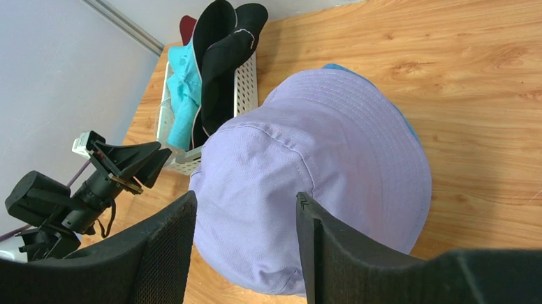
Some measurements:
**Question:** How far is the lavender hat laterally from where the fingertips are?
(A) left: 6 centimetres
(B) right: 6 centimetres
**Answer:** B

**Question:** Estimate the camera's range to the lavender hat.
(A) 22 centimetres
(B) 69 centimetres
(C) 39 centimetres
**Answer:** A

